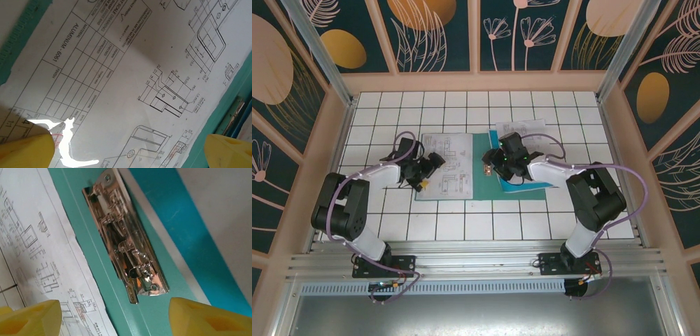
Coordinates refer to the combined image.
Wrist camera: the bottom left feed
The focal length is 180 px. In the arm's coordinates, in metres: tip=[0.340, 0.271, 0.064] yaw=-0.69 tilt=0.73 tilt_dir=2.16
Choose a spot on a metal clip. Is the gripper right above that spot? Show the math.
Metal clip: at (122, 236)
Spot straight below the gripper: (155, 277)
Error right in the image ≈ -0.027 m
Error up in the image ≈ 0.027 m
Image right, in the arm's axes = (cos(yaw), sin(yaw)) = (cos(-0.69), sin(-0.69)) = (0.771, -0.637)
Image up, in the arm's axes = (-sin(yaw), cos(yaw)) = (0.637, 0.771)
Move = error right × image right + error up × image up = -0.027 × (0.771, -0.637) + 0.027 × (0.637, 0.771) = (-0.004, 0.038) m
Target = tip + move = (0.340, 0.271) + (-0.004, 0.038) = (0.336, 0.309) m
Length of the move = √((-0.004)² + 0.038²) = 0.038 m
Lined up (within 0.02 m)? 0.038 ≥ 0.02, so no
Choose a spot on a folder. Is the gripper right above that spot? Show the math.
Folder: at (79, 200)
Spot straight below the gripper: (155, 277)
Error right in the image ≈ -0.078 m
Error up in the image ≈ 0.052 m
Image right, in the arm's axes = (cos(yaw), sin(yaw)) = (cos(-0.69), sin(-0.69)) = (0.771, -0.637)
Image up, in the arm's axes = (-sin(yaw), cos(yaw)) = (0.637, 0.771)
Move = error right × image right + error up × image up = -0.078 × (0.771, -0.637) + 0.052 × (0.637, 0.771) = (-0.027, 0.090) m
Target = tip + move = (0.340, 0.271) + (-0.027, 0.090) = (0.313, 0.361) m
Length of the move = √((-0.027)² + 0.090²) = 0.094 m
Lined up (within 0.02 m)? 0.094 ≥ 0.02, so no
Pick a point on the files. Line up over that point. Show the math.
Files: at (34, 246)
Spot straight below the gripper: (155, 277)
Error right in the image ≈ -0.176 m
Error up in the image ≈ -0.008 m (measured in the arm's xy plane; from this camera angle, the point appears above the landing spot)
Image right, in the arm's axes = (cos(yaw), sin(yaw)) = (cos(-0.69), sin(-0.69)) = (0.771, -0.637)
Image up, in the arm's axes = (-sin(yaw), cos(yaw)) = (0.637, 0.771)
Move = error right × image right + error up × image up = -0.176 × (0.771, -0.637) + (-0.008) × (0.637, 0.771) = (-0.141, 0.106) m
Target = tip + move = (0.340, 0.271) + (-0.141, 0.106) = (0.199, 0.377) m
Length of the move = √((-0.141)² + 0.106²) = 0.176 m
Already lined up (within 0.02 m)? 0.176 ≥ 0.02, so no
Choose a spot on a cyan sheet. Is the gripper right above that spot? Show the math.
Cyan sheet: at (178, 210)
Spot straight below the gripper: (155, 277)
Error right in the image ≈ 0.011 m
Error up in the image ≈ 0.048 m
Image right, in the arm's axes = (cos(yaw), sin(yaw)) = (cos(-0.69), sin(-0.69)) = (0.771, -0.637)
Image up, in the arm's axes = (-sin(yaw), cos(yaw)) = (0.637, 0.771)
Move = error right × image right + error up × image up = 0.011 × (0.771, -0.637) + 0.048 × (0.637, 0.771) = (0.039, 0.030) m
Target = tip + move = (0.340, 0.271) + (0.039, 0.030) = (0.379, 0.301) m
Length of the move = √(0.039² + 0.030²) = 0.049 m
Lined up (within 0.02 m)? 0.049 ≥ 0.02, so no
